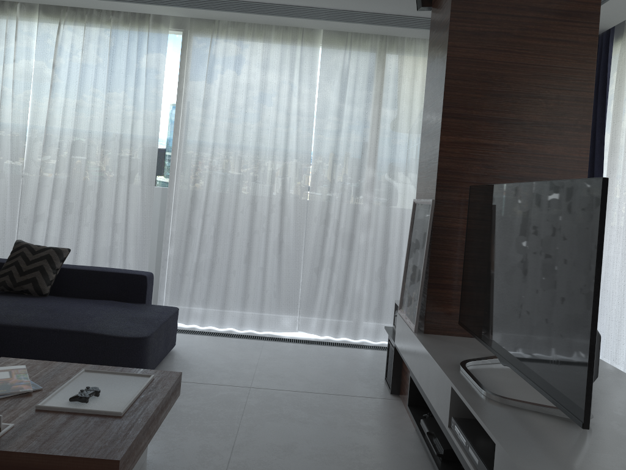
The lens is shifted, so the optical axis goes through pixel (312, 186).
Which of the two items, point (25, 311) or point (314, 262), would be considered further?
point (314, 262)

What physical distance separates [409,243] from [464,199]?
573mm

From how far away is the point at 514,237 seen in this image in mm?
2108

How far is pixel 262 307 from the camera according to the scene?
4.47 meters

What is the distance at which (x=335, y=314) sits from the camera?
4506 millimetres

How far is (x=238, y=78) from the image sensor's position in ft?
14.7

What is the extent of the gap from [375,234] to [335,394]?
63.6 inches

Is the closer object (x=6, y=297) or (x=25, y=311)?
(x=25, y=311)

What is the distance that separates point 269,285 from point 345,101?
166 cm

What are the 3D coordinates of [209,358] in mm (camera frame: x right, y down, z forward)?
(-707, 1176, 3707)

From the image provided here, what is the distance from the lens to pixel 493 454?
176cm

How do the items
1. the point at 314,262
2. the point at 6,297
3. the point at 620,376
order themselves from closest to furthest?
1. the point at 620,376
2. the point at 6,297
3. the point at 314,262

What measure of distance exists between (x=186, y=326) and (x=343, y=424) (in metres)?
2.08

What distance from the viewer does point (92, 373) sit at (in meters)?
2.27

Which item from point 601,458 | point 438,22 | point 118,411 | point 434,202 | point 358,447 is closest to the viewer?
point 601,458

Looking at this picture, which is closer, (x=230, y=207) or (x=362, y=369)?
(x=362, y=369)

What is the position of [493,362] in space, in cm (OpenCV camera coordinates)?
(79, 77, 237)

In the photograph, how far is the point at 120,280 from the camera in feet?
12.7

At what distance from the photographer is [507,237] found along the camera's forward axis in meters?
2.18

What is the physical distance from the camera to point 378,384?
11.4 ft

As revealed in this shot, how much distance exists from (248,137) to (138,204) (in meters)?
1.09

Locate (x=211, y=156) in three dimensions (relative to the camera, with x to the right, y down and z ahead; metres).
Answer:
(-0.85, -0.25, 4.50)

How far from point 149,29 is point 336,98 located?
1672mm
